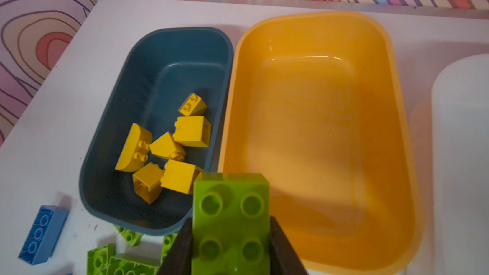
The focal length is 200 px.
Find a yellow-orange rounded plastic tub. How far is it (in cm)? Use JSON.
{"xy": [317, 128], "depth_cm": 24.8}
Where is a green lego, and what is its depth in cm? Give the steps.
Pixel: (230, 221)
Endpoints: (192, 232), (268, 232)
Span in pixels = 268 − 192 = 76 px
Physical span ≈ 2.9 cm
Distance from the camera = focal length × physical span ÷ span in pixels = 200 × 2.9 ÷ 76 = 7.6 cm
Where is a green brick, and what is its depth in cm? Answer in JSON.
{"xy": [98, 255], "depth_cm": 25.5}
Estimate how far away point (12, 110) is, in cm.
45.1
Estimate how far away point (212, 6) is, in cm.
39.2
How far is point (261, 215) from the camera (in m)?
0.08
